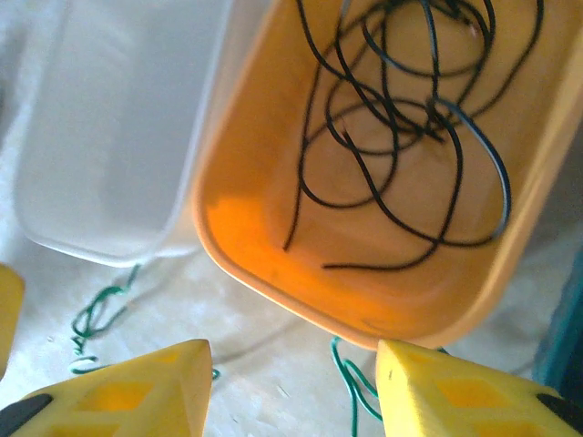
Q: Point to the orange plastic tray, then give the depth in m.
A: [272, 238], 0.25 m
Q: Are the camera and the surface at [241, 220] more than 0.4 m apart?
A: no
Q: Locate the beige tabletop with one point.
A: [264, 356]
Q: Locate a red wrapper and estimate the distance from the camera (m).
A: I can't spot any red wrapper.
